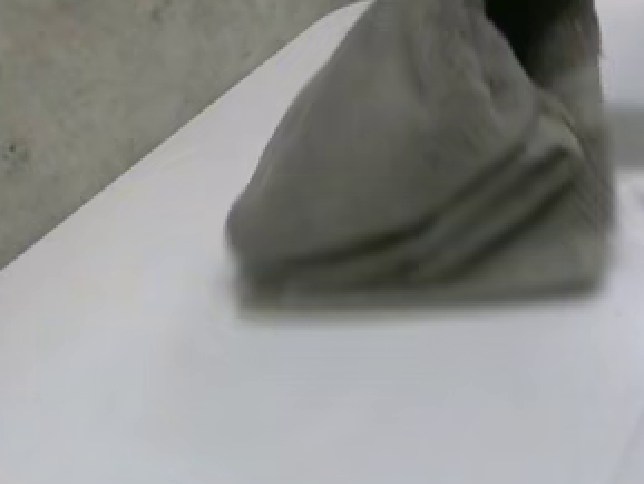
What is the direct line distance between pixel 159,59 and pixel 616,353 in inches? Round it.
23 in
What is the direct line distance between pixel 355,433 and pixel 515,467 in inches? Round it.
3 in
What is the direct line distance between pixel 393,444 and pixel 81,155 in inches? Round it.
20 in
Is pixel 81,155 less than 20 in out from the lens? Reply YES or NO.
NO
